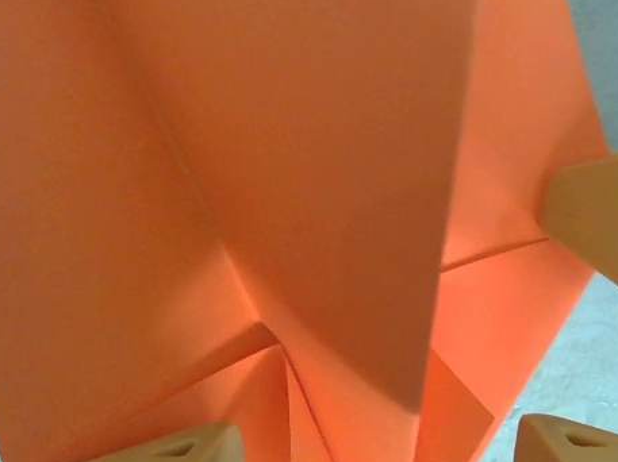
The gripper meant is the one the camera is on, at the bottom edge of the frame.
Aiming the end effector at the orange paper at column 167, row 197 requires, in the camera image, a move up.
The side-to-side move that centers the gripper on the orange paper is 4 centimeters left.
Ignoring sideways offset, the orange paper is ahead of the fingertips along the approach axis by 2 centimeters.
